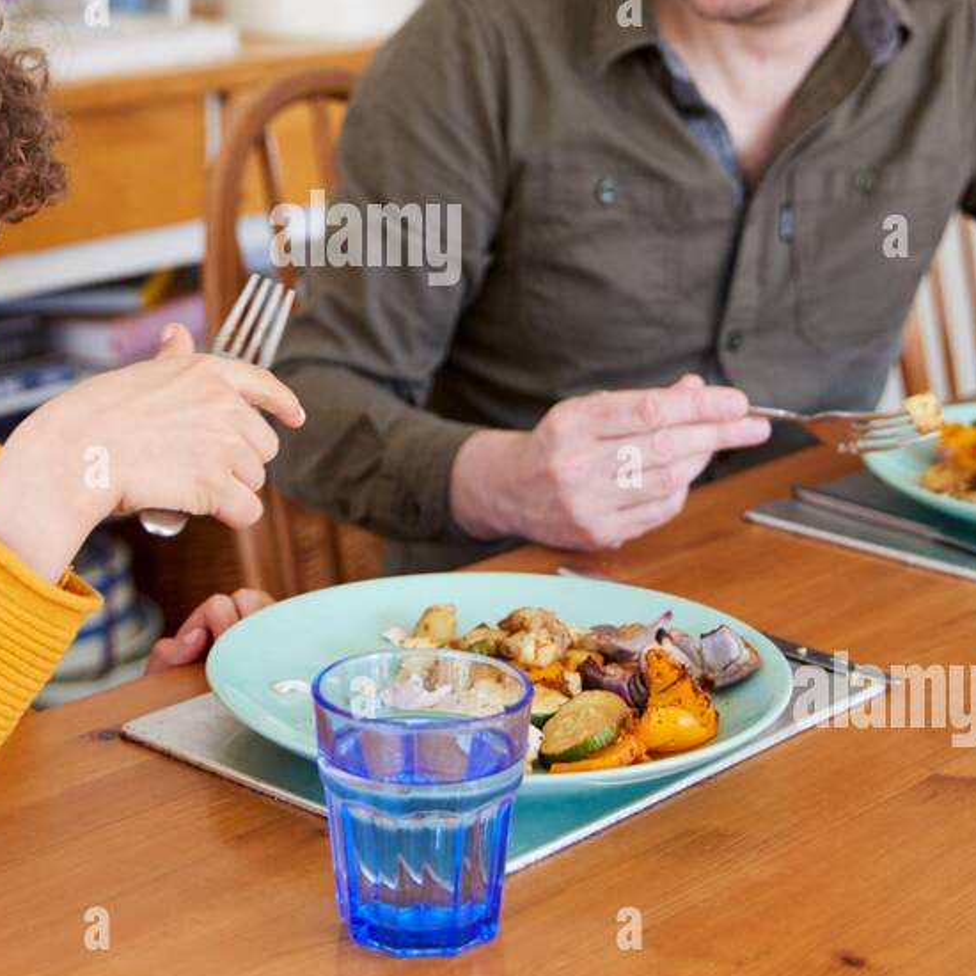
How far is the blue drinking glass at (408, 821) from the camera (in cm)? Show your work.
Edges: (417, 649), (417, 958)
Real span: about 12.1 cm
Span in the image = 958 - 649 = 309 px
Focal length: about 2290 px
Distance = focal length * real span / span in the image = 2290 * 12.1 / 309 = 89.7 cm
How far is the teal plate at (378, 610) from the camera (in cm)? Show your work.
Edges: (205, 680), (792, 680)
Real span: about 30.7 cm
Span in the image = 792 - 205 = 587 px
Distance = focal length * real span / span in the image = 2290 * 30.7 / 587 = 119.8 cm
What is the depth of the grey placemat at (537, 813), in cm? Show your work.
Edges: (118, 732), (885, 688)
Real span: about 36.5 cm
Span in the image = sqrt((885 - 118)^2 + (732 - 688)^2) = 768 px
Distance = focal length * real span / span in the image = 2290 * 36.5 / 768 = 108.8 cm
